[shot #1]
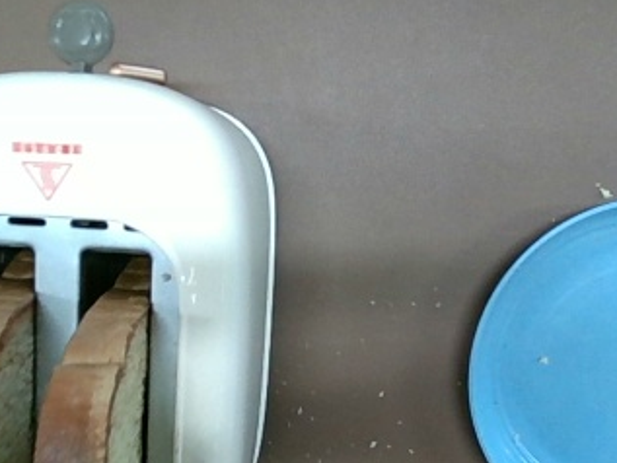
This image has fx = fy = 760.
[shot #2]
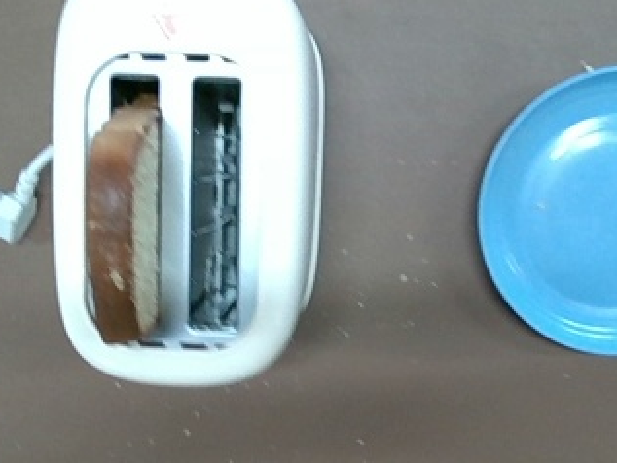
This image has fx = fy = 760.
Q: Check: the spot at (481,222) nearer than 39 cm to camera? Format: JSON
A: {"estimate": false}
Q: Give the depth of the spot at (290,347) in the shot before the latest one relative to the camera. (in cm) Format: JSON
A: {"estimate_cm": 42.9}
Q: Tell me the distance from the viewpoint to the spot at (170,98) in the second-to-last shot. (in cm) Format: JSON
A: {"estimate_cm": 27.0}
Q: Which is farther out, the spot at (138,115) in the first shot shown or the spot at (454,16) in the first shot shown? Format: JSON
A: {"estimate": "spot at (454,16) in the first shot shown"}
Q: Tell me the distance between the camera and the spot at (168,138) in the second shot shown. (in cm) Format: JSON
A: {"estimate_cm": 38.8}
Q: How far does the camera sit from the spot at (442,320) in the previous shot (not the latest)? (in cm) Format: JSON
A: {"estimate_cm": 42.8}
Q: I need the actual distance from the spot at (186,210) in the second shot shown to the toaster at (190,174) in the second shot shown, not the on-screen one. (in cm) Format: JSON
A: {"estimate_cm": 1.9}
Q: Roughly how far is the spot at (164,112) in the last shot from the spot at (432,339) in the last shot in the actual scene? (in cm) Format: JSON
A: {"estimate_cm": 27.1}
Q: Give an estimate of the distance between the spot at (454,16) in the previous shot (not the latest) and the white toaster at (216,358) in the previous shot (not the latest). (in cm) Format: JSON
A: {"estimate_cm": 24.5}
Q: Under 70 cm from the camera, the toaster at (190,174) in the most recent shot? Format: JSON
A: {"estimate": true}
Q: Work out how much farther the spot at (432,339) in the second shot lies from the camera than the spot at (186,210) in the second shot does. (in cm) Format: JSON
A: {"estimate_cm": 16.0}
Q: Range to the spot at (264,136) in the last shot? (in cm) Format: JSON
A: {"estimate_cm": 38.1}
